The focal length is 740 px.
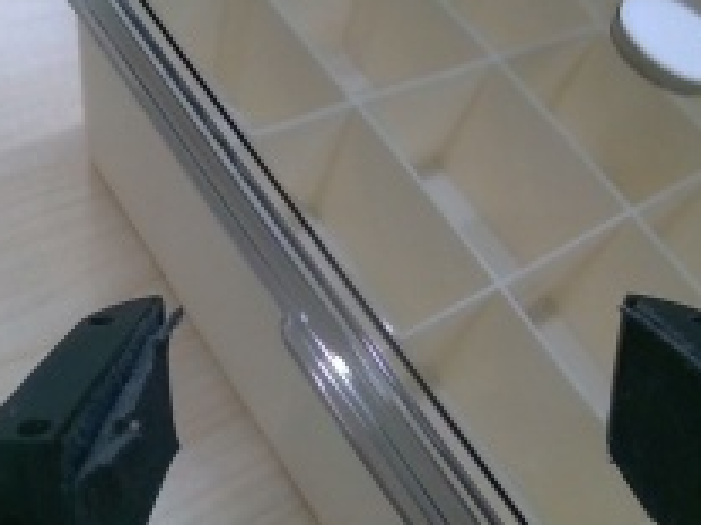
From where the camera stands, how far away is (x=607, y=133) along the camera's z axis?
0.27 m

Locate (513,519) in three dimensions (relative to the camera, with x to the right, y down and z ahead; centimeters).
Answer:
(2.5, 3.9, 11.0)

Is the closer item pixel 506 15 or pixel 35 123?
pixel 35 123

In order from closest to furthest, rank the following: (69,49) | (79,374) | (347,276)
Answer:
(79,374), (347,276), (69,49)

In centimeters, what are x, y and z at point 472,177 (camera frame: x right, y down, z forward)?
(4.1, -2.8, 25.2)

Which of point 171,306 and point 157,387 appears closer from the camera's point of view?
point 157,387

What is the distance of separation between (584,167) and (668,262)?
0.118 ft

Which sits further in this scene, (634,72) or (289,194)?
(634,72)

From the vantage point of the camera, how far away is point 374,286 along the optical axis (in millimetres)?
219

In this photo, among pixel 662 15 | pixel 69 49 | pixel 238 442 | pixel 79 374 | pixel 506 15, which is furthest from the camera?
pixel 506 15

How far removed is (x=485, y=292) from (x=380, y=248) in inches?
1.64

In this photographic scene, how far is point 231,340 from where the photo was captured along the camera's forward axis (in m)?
0.18

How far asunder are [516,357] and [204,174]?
0.303ft

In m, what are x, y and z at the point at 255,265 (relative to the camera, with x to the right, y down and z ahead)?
(-0.017, 0.001, 0.130)

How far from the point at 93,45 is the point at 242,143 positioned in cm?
6.7

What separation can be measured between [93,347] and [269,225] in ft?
0.16

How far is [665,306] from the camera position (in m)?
0.10

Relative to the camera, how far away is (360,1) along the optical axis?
26.0 centimetres

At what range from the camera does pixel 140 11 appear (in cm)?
14.5

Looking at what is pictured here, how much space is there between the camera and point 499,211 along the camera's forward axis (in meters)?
0.25

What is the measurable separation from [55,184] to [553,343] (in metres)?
0.16

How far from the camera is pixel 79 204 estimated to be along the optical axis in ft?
0.69

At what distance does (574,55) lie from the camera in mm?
264
